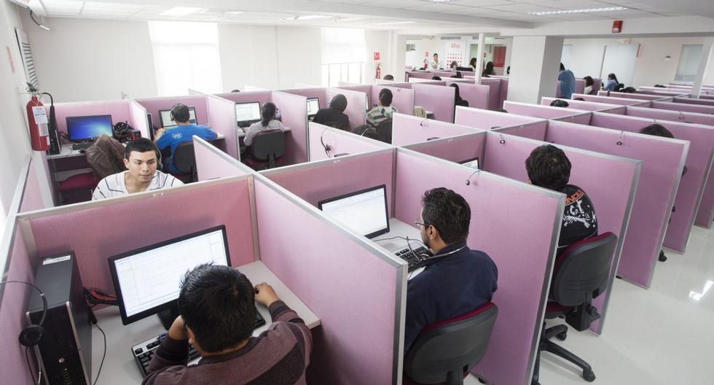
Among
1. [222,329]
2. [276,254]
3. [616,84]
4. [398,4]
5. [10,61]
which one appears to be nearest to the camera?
[222,329]

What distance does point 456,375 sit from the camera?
56.4 inches

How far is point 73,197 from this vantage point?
11.9ft

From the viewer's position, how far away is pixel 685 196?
3.29m

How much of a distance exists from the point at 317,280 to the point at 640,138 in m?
2.64

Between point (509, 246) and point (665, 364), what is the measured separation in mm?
1318

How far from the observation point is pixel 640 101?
480cm

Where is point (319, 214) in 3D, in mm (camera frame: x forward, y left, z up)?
(1451, 138, -82)

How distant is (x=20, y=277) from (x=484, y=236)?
6.07ft

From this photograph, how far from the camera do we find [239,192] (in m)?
1.88

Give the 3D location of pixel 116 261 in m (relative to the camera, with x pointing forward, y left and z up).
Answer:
(1.40, 0.85, -0.24)

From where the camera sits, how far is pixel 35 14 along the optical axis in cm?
596

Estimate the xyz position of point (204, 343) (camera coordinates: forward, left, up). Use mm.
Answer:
(983, 381, -376)

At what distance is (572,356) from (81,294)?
2364 millimetres

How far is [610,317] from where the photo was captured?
8.64ft

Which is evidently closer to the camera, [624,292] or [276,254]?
[276,254]

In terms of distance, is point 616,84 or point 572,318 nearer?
point 572,318

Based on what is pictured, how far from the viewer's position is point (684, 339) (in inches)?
96.6

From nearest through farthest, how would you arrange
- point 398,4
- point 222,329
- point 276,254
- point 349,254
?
point 222,329 → point 349,254 → point 276,254 → point 398,4

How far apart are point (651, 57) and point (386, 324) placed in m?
13.4

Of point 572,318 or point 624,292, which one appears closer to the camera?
point 572,318

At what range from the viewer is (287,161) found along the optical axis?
5.09m

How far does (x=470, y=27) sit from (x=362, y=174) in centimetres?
766
